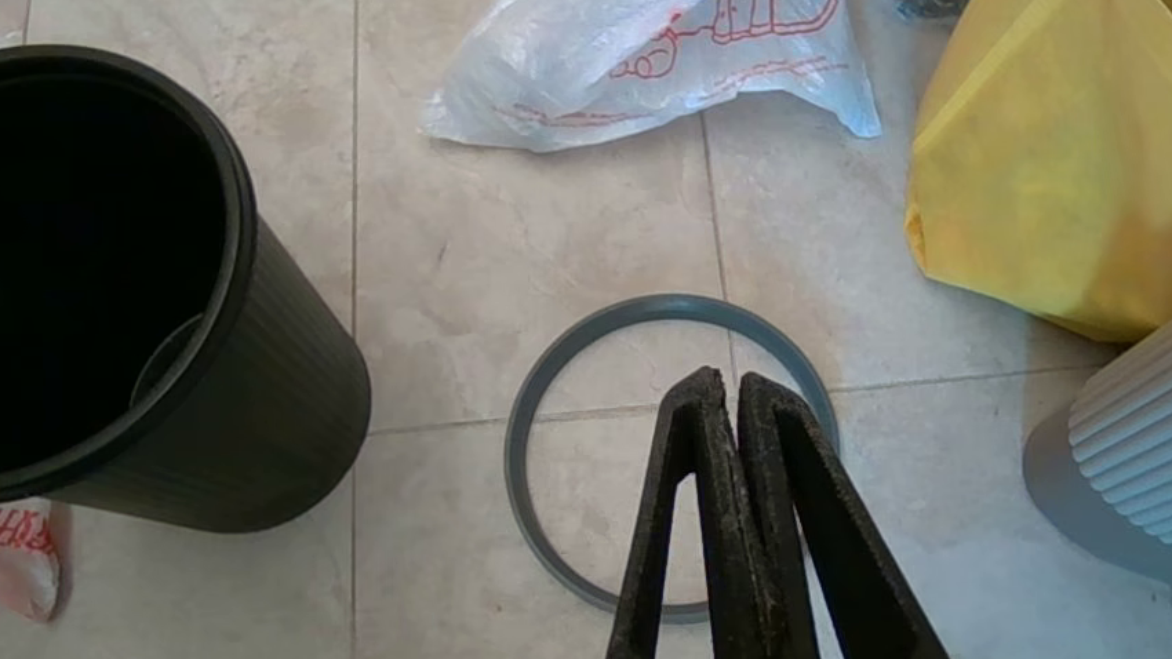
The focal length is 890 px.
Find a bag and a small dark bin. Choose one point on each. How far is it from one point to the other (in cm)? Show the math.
Bag: at (566, 76), depth: about 68.0 cm
Small dark bin: at (69, 341), depth: about 63.5 cm
Difference in the image plane: about 41.0 cm
Depth difference = 68.0 - 63.5 = 4.5 cm
Distance = sqrt(difference in the image plane^2 + depth difference^2) = sqrt(41.0^2 + 4.5^2) = 41.2 cm
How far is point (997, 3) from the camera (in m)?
0.564
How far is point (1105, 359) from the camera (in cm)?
69.8
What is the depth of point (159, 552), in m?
0.674
